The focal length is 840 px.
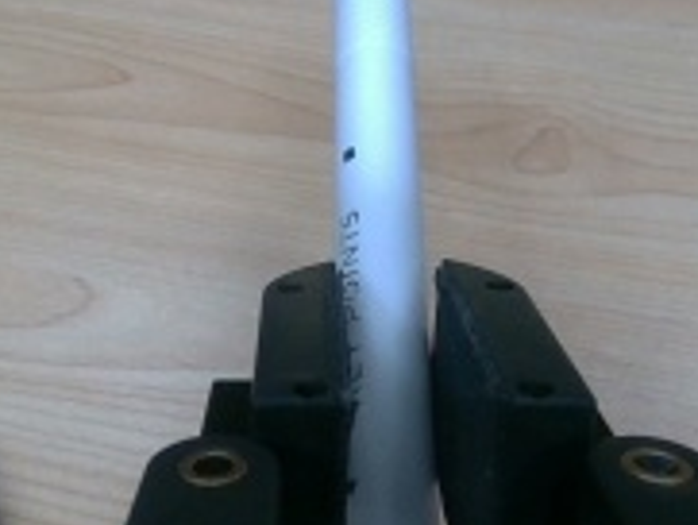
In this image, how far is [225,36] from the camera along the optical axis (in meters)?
0.220

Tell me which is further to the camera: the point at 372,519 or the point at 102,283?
the point at 102,283

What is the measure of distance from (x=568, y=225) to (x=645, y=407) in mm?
43

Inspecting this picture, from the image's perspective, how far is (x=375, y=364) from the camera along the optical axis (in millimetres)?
95

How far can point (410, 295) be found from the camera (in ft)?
0.329

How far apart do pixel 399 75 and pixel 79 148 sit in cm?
11.0

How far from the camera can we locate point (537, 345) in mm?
85

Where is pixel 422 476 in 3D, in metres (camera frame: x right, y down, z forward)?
(0.008, 0.023, 0.090)

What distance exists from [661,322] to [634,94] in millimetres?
61

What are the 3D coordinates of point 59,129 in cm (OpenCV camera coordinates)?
(-7.2, -3.3, 20.6)

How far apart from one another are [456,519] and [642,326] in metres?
0.096

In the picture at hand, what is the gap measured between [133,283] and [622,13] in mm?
138

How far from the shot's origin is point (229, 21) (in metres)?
0.223

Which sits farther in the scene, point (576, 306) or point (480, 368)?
point (576, 306)

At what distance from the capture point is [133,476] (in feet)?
0.511

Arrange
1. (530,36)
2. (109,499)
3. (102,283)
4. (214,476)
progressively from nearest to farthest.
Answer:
(214,476) → (109,499) → (102,283) → (530,36)

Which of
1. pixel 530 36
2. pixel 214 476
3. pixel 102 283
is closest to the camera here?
pixel 214 476

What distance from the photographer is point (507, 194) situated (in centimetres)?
18.7

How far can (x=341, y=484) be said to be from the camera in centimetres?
7.7

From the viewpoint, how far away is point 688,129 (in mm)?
195

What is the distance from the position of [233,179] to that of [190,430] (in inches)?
2.42

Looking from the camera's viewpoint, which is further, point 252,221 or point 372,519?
point 252,221

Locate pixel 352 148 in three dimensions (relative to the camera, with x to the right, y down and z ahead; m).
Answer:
(0.000, -0.015, 0.113)
